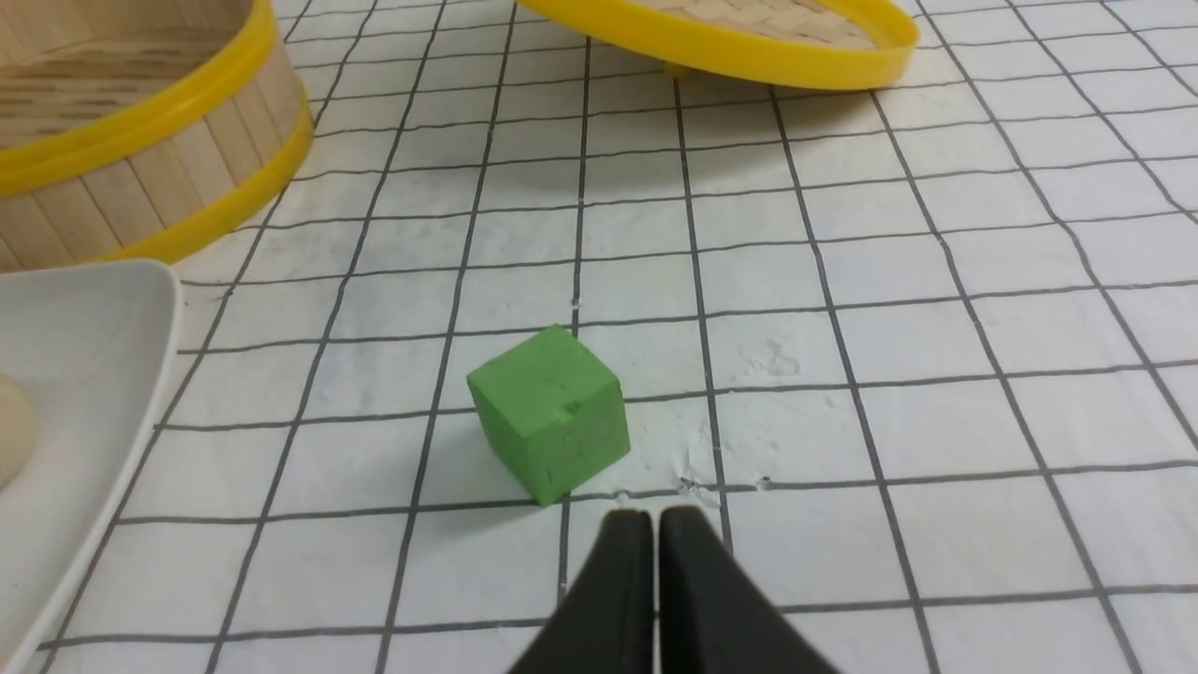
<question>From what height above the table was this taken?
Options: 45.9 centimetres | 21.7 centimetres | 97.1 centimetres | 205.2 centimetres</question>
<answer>21.7 centimetres</answer>
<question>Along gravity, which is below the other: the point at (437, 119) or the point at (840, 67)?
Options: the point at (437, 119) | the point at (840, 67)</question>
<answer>the point at (437, 119)</answer>
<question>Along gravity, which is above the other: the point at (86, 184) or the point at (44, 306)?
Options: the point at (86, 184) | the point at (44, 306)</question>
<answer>the point at (86, 184)</answer>
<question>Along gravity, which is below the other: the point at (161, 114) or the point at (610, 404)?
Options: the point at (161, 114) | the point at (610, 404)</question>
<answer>the point at (610, 404)</answer>
